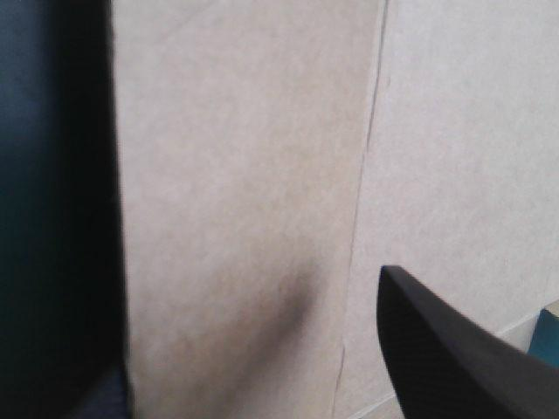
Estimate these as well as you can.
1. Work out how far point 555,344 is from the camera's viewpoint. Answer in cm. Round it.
It's 29 cm away.
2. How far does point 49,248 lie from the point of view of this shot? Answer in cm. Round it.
Roughly 10 cm from the viewpoint.
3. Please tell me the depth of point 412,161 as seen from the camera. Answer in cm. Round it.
The camera is 17 cm from point 412,161.
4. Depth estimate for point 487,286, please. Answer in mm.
The depth is 244 mm.
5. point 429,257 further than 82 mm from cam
yes
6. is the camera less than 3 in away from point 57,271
no
